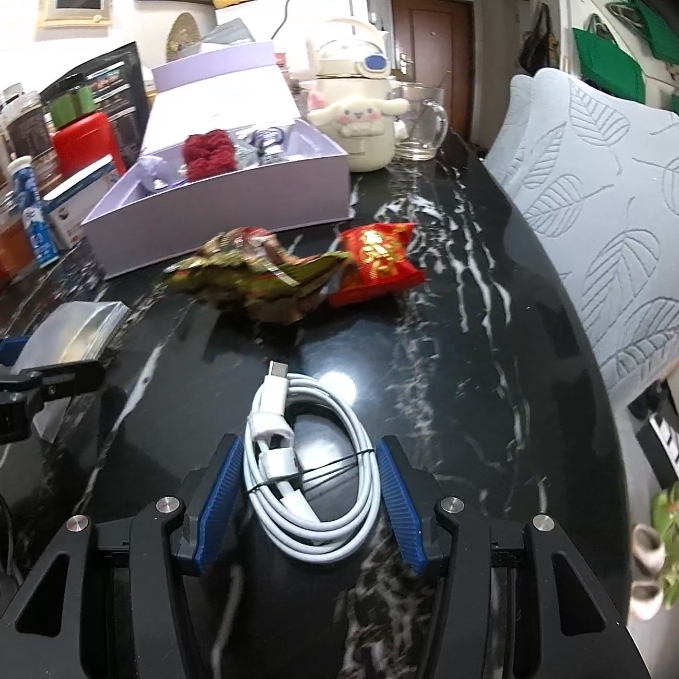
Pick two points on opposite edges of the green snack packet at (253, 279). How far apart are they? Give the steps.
True span ~ 4.5 cm
Opposite edges: (245, 312), (267, 231)
Span in pixels = sqrt((267 - 245)**2 + (312 - 231)**2) = 84 px
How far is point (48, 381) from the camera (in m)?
0.119
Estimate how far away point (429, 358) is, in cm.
15.6
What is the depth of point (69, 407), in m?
0.157
